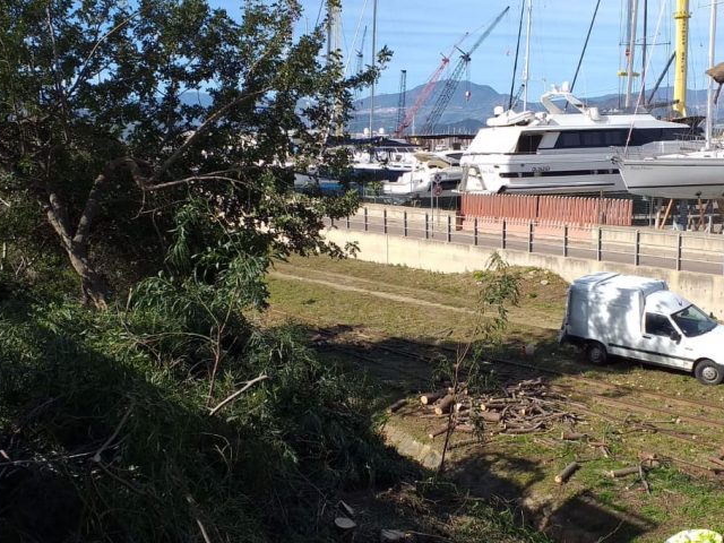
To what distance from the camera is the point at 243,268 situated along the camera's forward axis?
9.03 metres

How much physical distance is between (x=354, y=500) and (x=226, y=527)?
281 cm

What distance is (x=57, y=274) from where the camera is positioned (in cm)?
1469

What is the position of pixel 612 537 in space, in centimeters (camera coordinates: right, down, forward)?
(302, 321, 929)

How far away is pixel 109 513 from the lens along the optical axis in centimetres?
622

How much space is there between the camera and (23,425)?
22.7ft

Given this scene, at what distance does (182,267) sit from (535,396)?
22.2 feet

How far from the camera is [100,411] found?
23.4 ft

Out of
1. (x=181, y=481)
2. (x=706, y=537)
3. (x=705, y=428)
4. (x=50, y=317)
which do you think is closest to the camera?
(x=706, y=537)

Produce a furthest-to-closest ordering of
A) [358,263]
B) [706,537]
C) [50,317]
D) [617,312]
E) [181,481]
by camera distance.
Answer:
[358,263]
[617,312]
[50,317]
[181,481]
[706,537]

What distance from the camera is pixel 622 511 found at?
31.8 feet

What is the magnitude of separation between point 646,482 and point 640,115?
108ft

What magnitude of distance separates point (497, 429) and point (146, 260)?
6857 mm

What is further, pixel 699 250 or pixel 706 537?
pixel 699 250

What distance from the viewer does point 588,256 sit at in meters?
24.1

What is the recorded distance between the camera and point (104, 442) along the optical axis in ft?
21.6

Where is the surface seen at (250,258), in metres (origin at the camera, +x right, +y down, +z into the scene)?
(-1.31, -0.15, 9.20)

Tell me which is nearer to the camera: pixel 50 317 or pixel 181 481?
pixel 181 481

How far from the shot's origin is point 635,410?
13.3 meters

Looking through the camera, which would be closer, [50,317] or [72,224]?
[50,317]

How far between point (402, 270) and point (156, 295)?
66.9ft

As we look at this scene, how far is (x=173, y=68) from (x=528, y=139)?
2702 cm

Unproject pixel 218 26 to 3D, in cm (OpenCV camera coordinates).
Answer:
(-249, -427, 1359)
